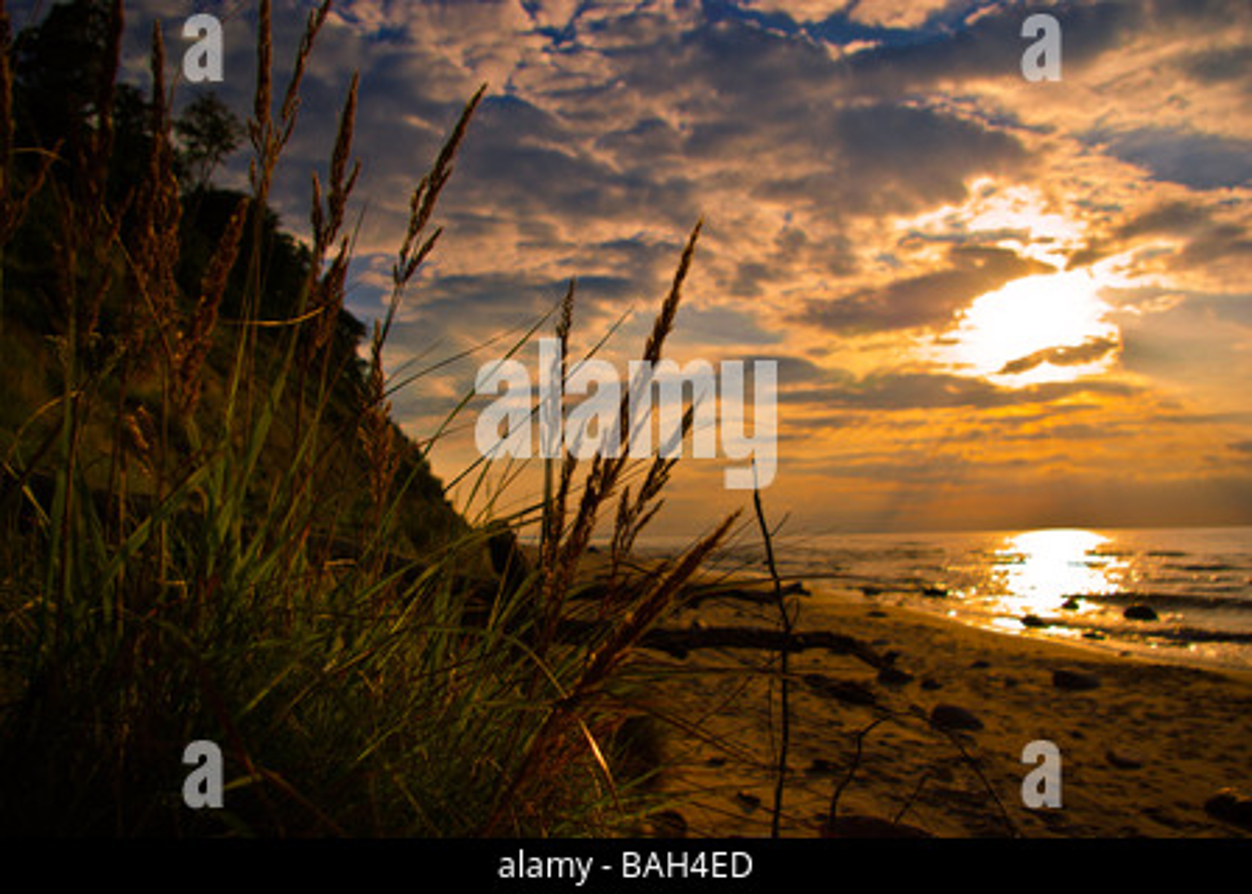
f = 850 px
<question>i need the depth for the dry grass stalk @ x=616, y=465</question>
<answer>It's roughly 35.3 in from the lens.</answer>
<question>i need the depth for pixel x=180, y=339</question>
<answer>It's roughly 36.8 in from the lens.</answer>
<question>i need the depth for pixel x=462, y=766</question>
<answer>It's roughly 41.4 in from the lens.</answer>
